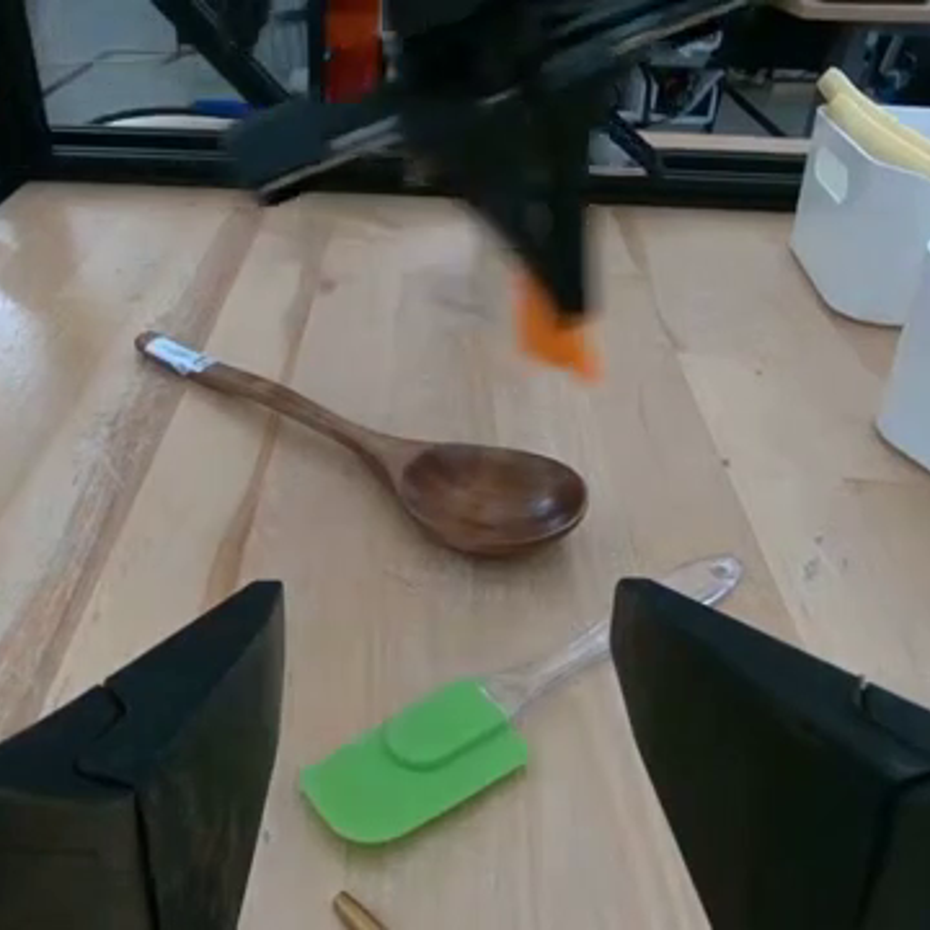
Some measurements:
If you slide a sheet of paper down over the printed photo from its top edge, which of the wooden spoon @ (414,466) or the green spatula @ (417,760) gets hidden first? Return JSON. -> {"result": "the wooden spoon"}
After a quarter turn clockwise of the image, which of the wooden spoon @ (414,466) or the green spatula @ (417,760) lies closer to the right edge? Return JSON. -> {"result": "the wooden spoon"}
